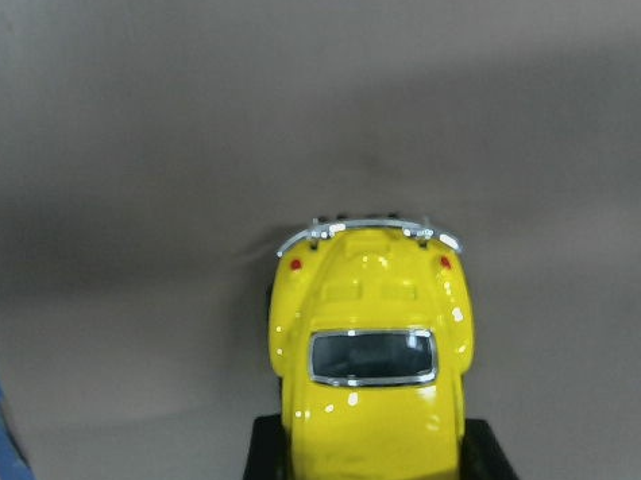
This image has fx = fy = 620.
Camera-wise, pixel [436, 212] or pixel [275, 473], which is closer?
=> Pixel [275, 473].
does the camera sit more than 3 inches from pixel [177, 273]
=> Yes.
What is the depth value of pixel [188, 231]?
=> 6.3 inches.
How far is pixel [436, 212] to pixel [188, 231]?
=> 2.5 inches.
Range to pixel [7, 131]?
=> 5.9 inches.
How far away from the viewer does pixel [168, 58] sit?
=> 5.6 inches.
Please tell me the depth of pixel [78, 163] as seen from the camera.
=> 6.0 inches.
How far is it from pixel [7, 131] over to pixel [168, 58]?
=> 1.7 inches.
